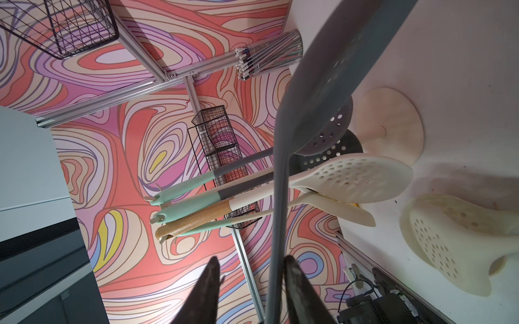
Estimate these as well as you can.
To line the gripper up with the wooden handle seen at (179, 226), it needs to move 0.110 m to the left.
The axial distance from the jaws to the wooden handle is 0.141 m.
